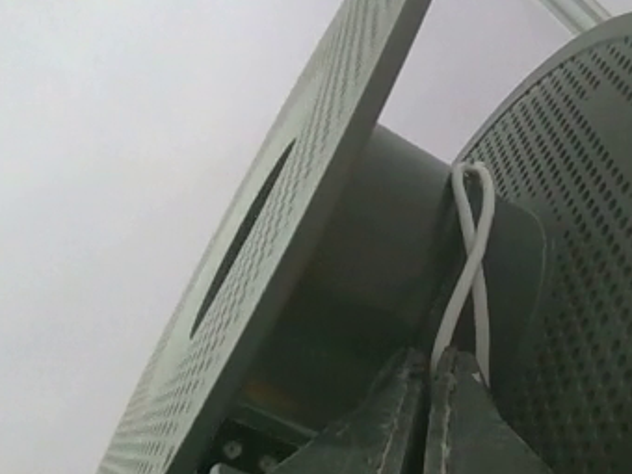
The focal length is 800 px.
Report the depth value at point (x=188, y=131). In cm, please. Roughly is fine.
79 centimeters
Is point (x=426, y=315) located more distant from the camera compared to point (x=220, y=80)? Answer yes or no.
no
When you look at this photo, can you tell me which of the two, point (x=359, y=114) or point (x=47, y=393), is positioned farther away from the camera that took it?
point (x=47, y=393)
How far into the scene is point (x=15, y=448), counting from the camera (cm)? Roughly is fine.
71 centimeters
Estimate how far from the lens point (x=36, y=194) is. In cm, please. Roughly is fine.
77 centimeters
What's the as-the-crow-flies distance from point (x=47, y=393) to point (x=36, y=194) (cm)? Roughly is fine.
18 centimeters
